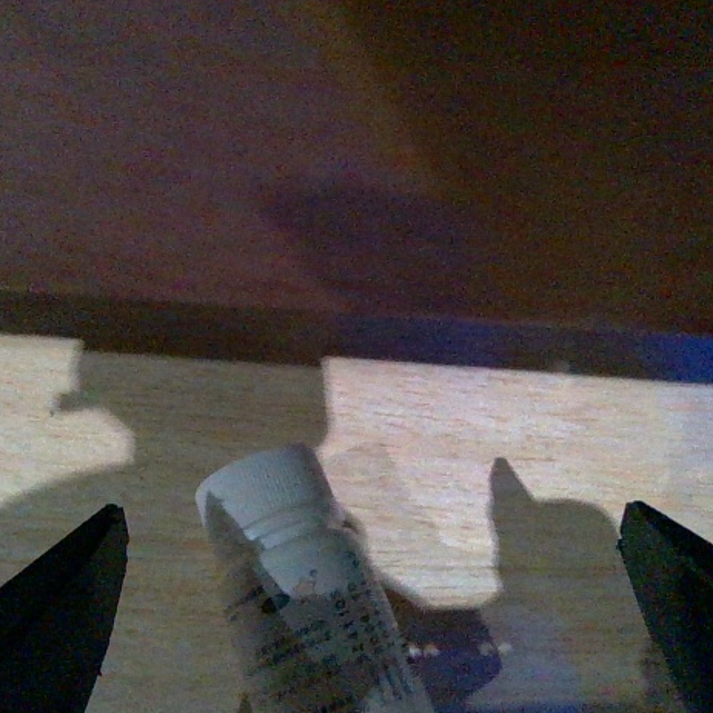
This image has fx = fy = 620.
Give me the fingertip distance to the medicine bottle at pixel <305, 602>.
Answer: 2.2 cm.
